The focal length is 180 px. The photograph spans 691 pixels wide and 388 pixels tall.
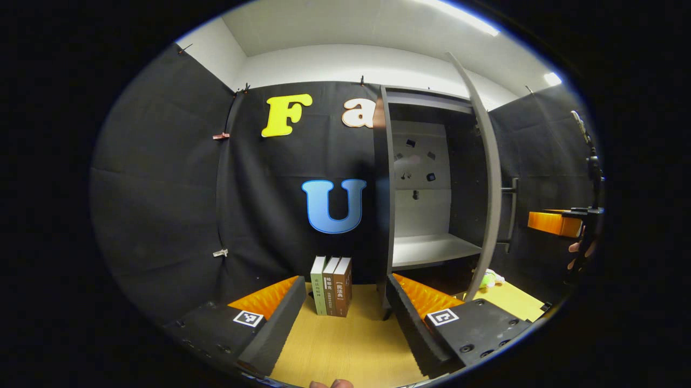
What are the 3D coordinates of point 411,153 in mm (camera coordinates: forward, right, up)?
(767, 324, 233)

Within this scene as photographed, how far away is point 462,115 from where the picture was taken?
1.683 ft

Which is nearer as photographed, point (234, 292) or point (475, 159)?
point (475, 159)

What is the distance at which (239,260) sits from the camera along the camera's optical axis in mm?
770

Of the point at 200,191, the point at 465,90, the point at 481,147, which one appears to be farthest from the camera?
the point at 465,90

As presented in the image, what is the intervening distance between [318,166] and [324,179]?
8.3cm

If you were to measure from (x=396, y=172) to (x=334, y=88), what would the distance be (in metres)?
0.712

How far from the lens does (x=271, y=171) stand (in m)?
0.832

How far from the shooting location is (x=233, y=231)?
76.8cm

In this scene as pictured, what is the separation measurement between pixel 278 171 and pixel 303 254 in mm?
522

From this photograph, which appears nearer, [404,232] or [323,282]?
[323,282]

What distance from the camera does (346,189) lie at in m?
0.894

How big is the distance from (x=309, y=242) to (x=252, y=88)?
1.204 m

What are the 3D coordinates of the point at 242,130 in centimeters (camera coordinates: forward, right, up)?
(78.9, -57.8, 42.3)

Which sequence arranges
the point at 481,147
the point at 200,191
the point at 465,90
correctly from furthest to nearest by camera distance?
1. the point at 465,90
2. the point at 200,191
3. the point at 481,147

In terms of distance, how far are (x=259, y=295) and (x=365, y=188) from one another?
2.713 feet

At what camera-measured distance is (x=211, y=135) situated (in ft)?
2.166

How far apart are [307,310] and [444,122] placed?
1194 mm

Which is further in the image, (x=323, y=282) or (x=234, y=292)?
(x=234, y=292)

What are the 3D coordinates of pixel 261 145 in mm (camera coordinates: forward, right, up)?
(818, -451, 310)

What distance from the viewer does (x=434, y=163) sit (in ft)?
2.483

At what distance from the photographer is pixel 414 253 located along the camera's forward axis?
53.7 cm

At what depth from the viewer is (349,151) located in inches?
35.21
